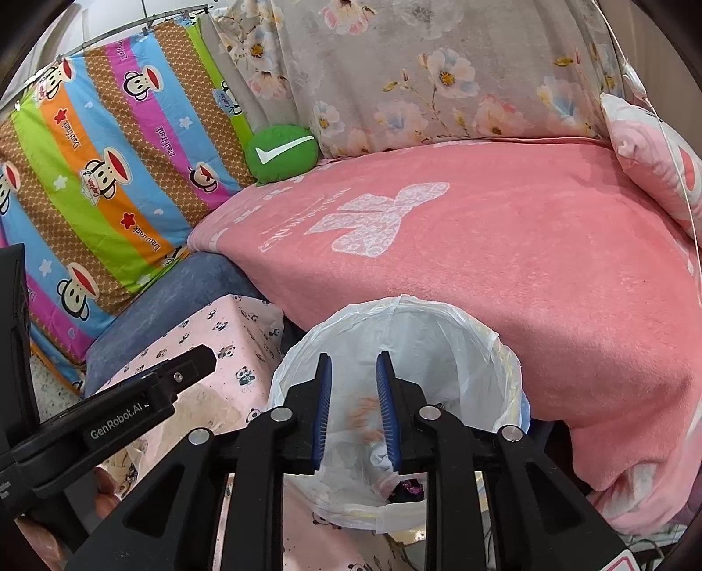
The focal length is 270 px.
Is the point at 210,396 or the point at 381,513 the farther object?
the point at 210,396

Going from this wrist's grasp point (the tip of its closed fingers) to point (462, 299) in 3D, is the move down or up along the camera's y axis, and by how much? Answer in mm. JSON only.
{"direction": "up", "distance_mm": 33}

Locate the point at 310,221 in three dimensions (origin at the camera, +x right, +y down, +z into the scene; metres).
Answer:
(-0.093, -0.163, 0.581)

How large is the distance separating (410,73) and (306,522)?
3.408ft

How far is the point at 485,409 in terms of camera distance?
263 millimetres

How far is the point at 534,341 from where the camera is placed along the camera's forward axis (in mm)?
228

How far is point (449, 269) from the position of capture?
1.028 feet

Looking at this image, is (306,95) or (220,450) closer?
(220,450)

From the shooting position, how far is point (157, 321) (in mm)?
664

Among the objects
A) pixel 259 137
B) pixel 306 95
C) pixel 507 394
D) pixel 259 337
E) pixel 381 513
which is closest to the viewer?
pixel 381 513

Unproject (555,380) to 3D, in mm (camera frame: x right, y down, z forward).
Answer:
(223, 92, 227)

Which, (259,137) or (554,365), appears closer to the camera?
(554,365)

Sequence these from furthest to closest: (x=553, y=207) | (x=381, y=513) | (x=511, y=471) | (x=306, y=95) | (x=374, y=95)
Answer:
1. (x=306, y=95)
2. (x=374, y=95)
3. (x=553, y=207)
4. (x=381, y=513)
5. (x=511, y=471)

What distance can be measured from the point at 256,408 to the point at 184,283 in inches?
26.93

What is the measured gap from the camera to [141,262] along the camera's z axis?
0.858 metres

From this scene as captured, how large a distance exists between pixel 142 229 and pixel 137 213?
7.2cm

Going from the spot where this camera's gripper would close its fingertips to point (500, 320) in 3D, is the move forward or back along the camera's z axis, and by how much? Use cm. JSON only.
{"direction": "forward", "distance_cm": 12.0}

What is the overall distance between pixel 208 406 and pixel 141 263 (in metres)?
0.901

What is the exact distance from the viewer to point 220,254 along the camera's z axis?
0.821m

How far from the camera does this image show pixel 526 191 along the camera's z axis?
0.381 metres

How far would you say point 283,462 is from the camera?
66 mm

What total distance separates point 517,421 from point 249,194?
124.2 centimetres

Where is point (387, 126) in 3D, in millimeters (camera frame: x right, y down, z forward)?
(128, -628, 867)

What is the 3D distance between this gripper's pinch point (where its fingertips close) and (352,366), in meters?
0.253

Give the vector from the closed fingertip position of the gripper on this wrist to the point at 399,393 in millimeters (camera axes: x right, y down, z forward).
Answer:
(16, -2, -37)

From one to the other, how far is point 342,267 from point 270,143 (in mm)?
1034

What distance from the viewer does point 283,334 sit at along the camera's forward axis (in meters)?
0.707
